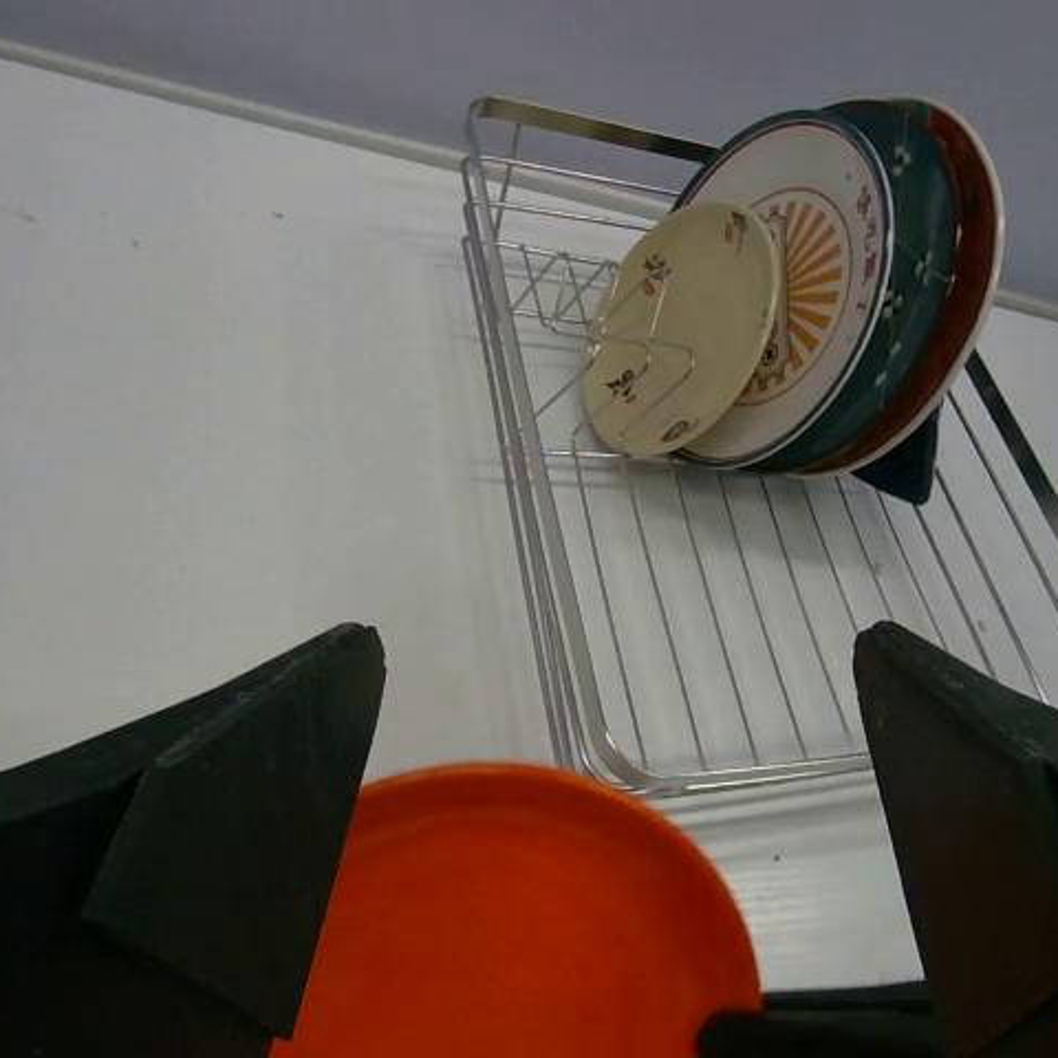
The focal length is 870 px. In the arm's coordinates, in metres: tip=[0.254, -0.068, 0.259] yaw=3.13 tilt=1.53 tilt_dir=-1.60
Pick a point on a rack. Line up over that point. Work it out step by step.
Rack: pixel (702, 600)
Where the gripper would land: (509, 791)
Offset right in the picture ≈ 0.132 m
Offset up in the picture ≈ 0.184 m
Picture right, in the arm's axes = (cos(yaw), sin(yaw)) = (cos(3.13), sin(3.13)) = (-1.000, 0.012)
Picture up, in the arm's axes = (-sin(yaw), cos(yaw)) = (-0.012, -1.000)
Move = offset right × picture right + offset up × picture up = 0.132 × (-1.000, 0.012) + 0.184 × (-0.012, -1.000) = (-0.134, -0.182) m
Target = tip + move = (0.254, -0.068) + (-0.134, -0.182) = (0.120, -0.250) m
Distance to move = √((-0.134)² + (-0.182)²) = 0.226 m
Already lined up (within 0.02 m)? 0.226 ≥ 0.02, so no
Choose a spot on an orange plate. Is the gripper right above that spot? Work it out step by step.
Orange plate: pixel (521, 909)
Where the gripper would land: (509, 791)
Offset right in the picture ≈ 0.012 m
Offset up in the picture ≈ -0.020 m
Picture right, in the arm's axes = (cos(yaw), sin(yaw)) = (cos(3.13), sin(3.13)) = (-1.000, 0.012)
Picture up, in the arm's axes = (-sin(yaw), cos(yaw)) = (-0.012, -1.000)
Move = offset right × picture right + offset up × picture up = 0.012 × (-1.000, 0.012) + (-0.020) × (-0.012, -1.000) = (-0.012, 0.020) m
Target = tip + move = (0.254, -0.068) + (-0.012, 0.020) = (0.242, -0.048) m
Distance to move = √((-0.012)² + 0.020²) = 0.023 m
Lined up (within 0.02 m)? 0.023 ≥ 0.02, so no
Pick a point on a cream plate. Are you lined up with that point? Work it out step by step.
Cream plate: pixel (682, 325)
Where the gripper would land: (509, 791)
Offset right in the picture ≈ 0.089 m
Offset up in the picture ≈ 0.310 m
Picture right, in the arm's axes = (cos(yaw), sin(yaw)) = (cos(3.13), sin(3.13)) = (-1.000, 0.012)
Picture up, in the arm's axes = (-sin(yaw), cos(yaw)) = (-0.012, -1.000)
Move = offset right × picture right + offset up × picture up = 0.089 × (-1.000, 0.012) + 0.310 × (-0.012, -1.000) = (-0.093, -0.309) m
Target = tip + move = (0.254, -0.068) + (-0.093, -0.309) = (0.161, -0.377) m
Distance to move = √((-0.093)² + (-0.309)²) = 0.323 m
Lined up (within 0.02 m)? 0.323 ≥ 0.02, so no
